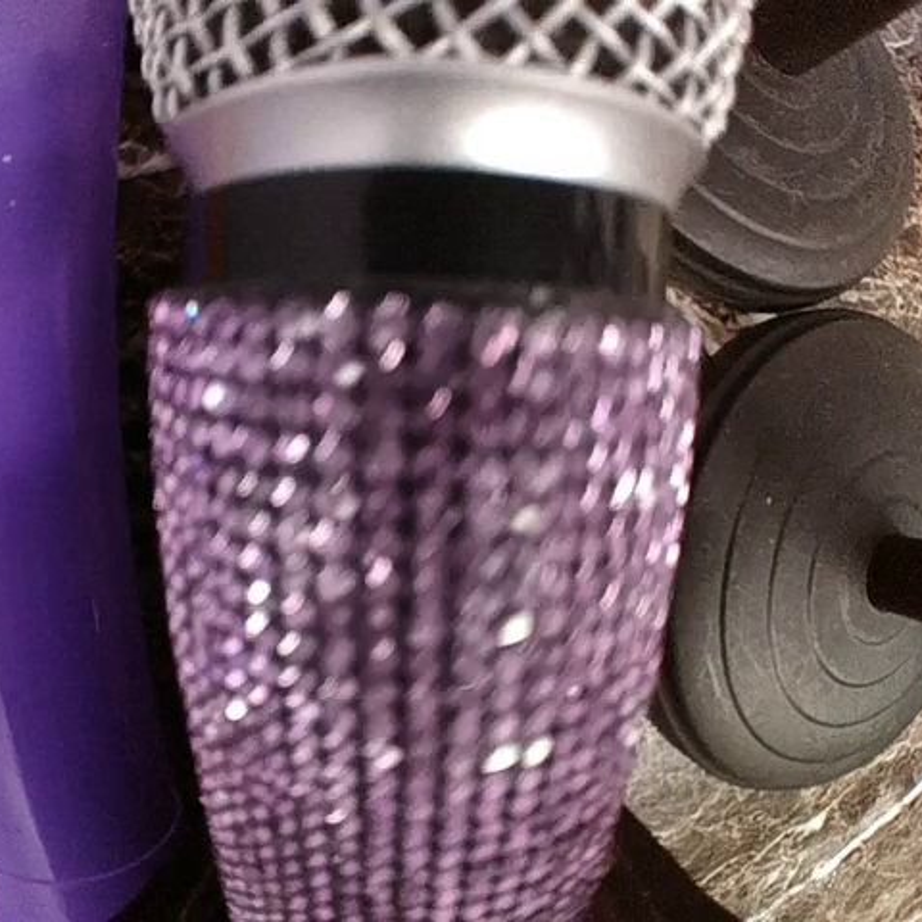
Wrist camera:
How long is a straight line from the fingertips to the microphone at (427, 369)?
7.7 cm

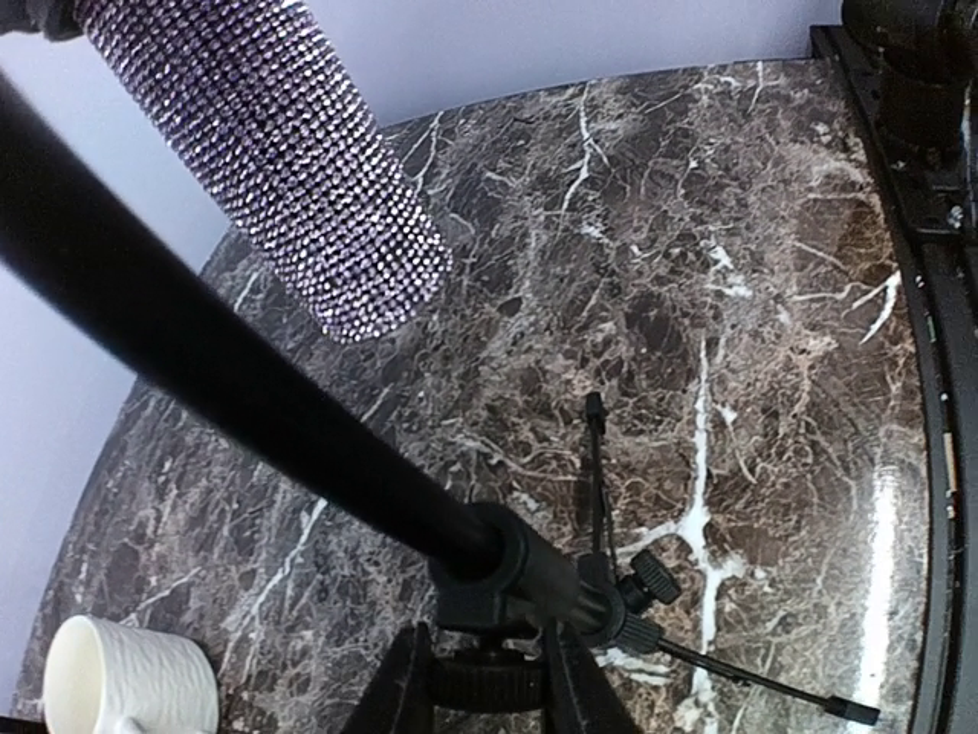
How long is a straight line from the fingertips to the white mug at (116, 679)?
25.2 cm

